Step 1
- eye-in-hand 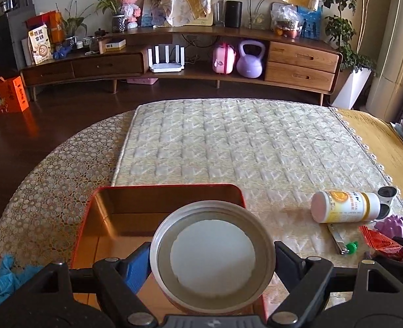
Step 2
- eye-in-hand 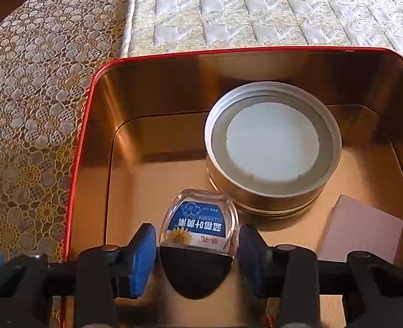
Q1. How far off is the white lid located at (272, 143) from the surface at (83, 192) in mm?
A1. 102 millimeters

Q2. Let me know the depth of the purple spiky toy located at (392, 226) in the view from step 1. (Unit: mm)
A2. 263 millimeters

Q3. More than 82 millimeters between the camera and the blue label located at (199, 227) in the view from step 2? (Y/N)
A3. Y

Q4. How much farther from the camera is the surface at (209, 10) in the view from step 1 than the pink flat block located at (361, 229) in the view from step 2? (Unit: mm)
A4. 1327 millimeters

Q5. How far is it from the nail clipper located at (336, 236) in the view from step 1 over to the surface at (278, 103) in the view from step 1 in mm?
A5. 395 millimeters

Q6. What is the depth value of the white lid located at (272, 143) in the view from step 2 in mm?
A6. 184 millimeters

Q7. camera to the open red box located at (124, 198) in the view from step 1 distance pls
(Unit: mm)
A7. 298 millimeters

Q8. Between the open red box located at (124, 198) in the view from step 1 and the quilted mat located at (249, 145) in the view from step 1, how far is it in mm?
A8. 256 millimeters

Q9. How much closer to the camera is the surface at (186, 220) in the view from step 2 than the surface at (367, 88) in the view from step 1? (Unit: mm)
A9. 1450 millimeters

